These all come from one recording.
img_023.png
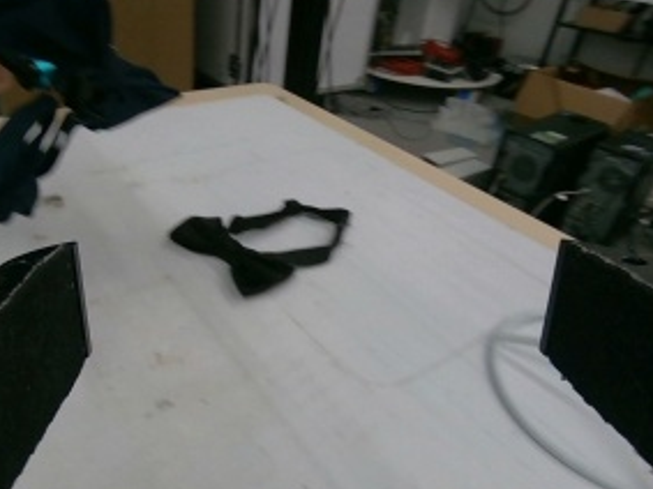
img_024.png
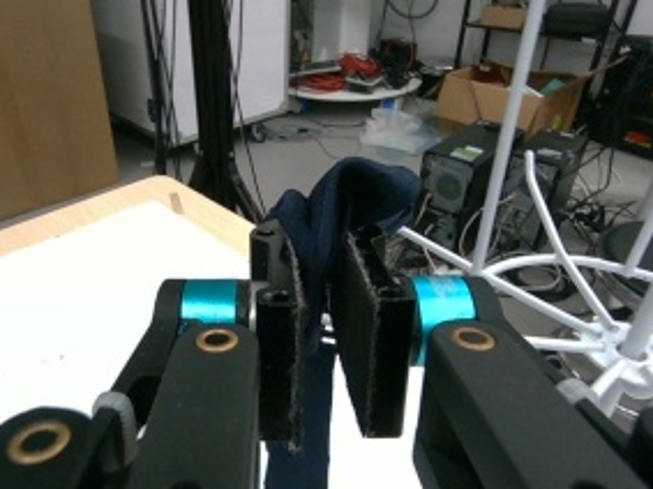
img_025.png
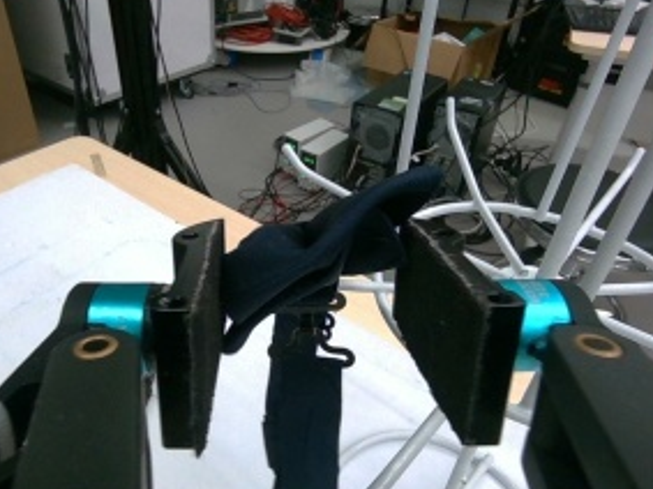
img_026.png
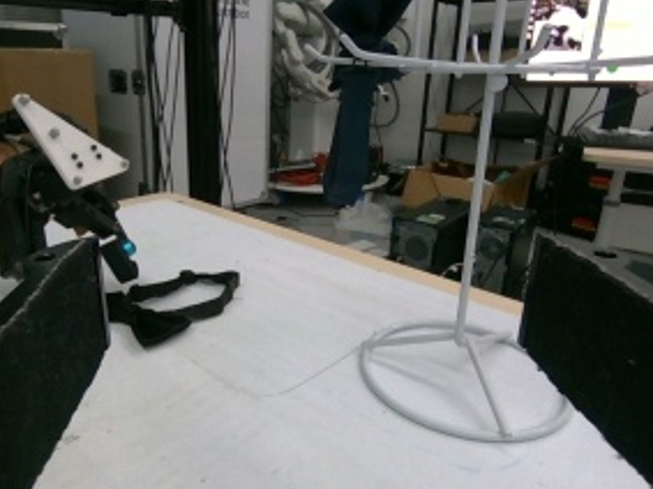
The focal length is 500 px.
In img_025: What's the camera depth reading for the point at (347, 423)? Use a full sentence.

Looking through the camera, the point at (347, 423) is about 35.0 cm away.

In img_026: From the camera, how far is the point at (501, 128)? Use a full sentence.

By my estimate, the point at (501, 128) is 296.2 cm from the camera.

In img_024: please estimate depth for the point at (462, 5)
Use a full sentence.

The point at (462, 5) appears at a camera distance of 311.2 cm.

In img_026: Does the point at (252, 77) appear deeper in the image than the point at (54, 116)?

yes

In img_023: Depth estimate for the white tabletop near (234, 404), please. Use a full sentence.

The camera is separated from the white tabletop near (234, 404) by 26.4 cm.

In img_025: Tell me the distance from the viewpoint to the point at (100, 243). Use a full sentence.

In camera coordinates, the point at (100, 243) has a depth of 47.3 cm.

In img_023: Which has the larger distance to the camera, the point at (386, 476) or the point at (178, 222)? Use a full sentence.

Measured from the camera, the farther of the point at (386, 476) and the point at (178, 222) is the point at (178, 222).

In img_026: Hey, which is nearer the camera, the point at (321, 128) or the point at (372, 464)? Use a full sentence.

When the point at (321, 128) and the point at (372, 464) are compared by distance to the camera, the closer is the point at (372, 464).

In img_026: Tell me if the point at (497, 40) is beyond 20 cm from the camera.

yes

